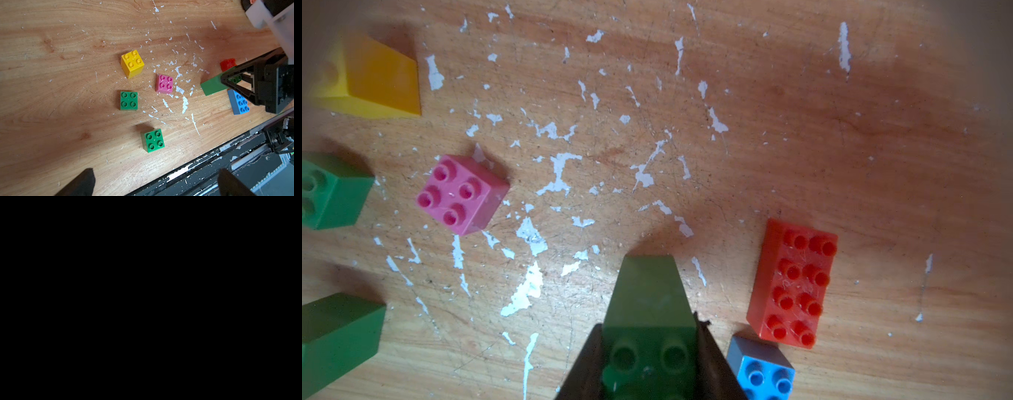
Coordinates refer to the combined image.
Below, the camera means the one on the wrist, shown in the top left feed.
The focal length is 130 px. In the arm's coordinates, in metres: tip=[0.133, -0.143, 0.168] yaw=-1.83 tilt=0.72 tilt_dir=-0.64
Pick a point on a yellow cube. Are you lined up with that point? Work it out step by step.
Yellow cube: at (132, 63)
Where the gripper would land, going straight down: (129, 147)
Error right in the image ≈ -0.005 m, ignoring height (the point only appears right of the landing spot because of the viewpoint)
Error up in the image ≈ 0.140 m
Image right, in the arm's axes = (cos(yaw), sin(yaw)) = (cos(-1.83), sin(-1.83)) = (-0.256, -0.967)
Image up, in the arm's axes = (-sin(yaw), cos(yaw)) = (0.967, -0.256)
Move = error right × image right + error up × image up = -0.005 × (-0.256, -0.967) + 0.140 × (0.967, -0.256) = (0.137, -0.031) m
Goal = tip + move = (0.133, -0.143) + (0.137, -0.031) = (0.270, -0.174) m
Distance to move = √(0.137² + (-0.031)²) = 0.140 m
Lined up (within 0.02 m)? 0.140 ≥ 0.02, so no
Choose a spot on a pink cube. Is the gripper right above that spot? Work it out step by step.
Pink cube: at (164, 84)
Where the gripper would land, going straight down: (129, 147)
Error right in the image ≈ 0.066 m
Error up in the image ≈ 0.119 m
Image right, in the arm's axes = (cos(yaw), sin(yaw)) = (cos(-1.83), sin(-1.83)) = (-0.256, -0.967)
Image up, in the arm's axes = (-sin(yaw), cos(yaw)) = (0.967, -0.256)
Move = error right × image right + error up × image up = 0.066 × (-0.256, -0.967) + 0.119 × (0.967, -0.256) = (0.098, -0.094) m
Goal = tip + move = (0.133, -0.143) + (0.098, -0.094) = (0.231, -0.237) m
Distance to move = √(0.098² + (-0.094)²) = 0.136 m
Lined up (within 0.02 m)? 0.136 ≥ 0.02, so no
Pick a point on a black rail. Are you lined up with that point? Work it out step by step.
Black rail: at (197, 175)
Where the gripper would land, going straight down: (129, 147)
Error right in the image ≈ 0.146 m
Error up in the image ≈ -0.060 m
Image right, in the arm's axes = (cos(yaw), sin(yaw)) = (cos(-1.83), sin(-1.83)) = (-0.256, -0.967)
Image up, in the arm's axes = (-sin(yaw), cos(yaw)) = (0.967, -0.256)
Move = error right × image right + error up × image up = 0.146 × (-0.256, -0.967) + (-0.060) × (0.967, -0.256) = (-0.095, -0.126) m
Goal = tip + move = (0.133, -0.143) + (-0.095, -0.126) = (0.038, -0.269) m
Distance to move = √((-0.095)² + (-0.126)²) = 0.158 m
Lined up (within 0.02 m)? 0.158 ≥ 0.02, so no
